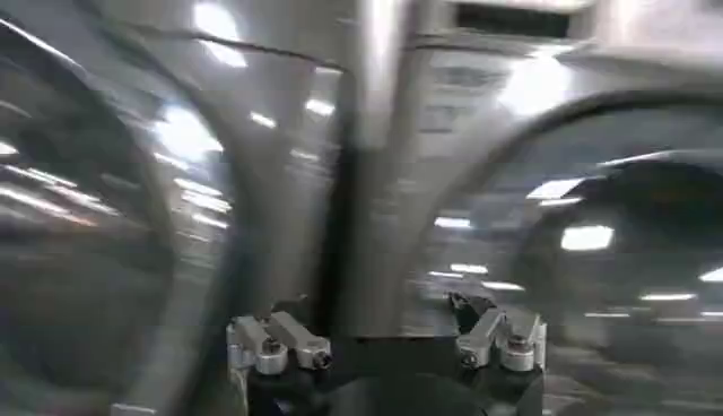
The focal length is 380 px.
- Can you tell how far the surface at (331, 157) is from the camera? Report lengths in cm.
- 43.9cm
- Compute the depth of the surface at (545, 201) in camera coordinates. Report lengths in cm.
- 31.5cm
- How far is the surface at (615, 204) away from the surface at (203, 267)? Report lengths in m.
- 0.421m
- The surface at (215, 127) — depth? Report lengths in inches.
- 18.1in
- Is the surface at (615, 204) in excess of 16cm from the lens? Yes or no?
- yes
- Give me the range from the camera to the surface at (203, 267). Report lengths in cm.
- 43.3cm
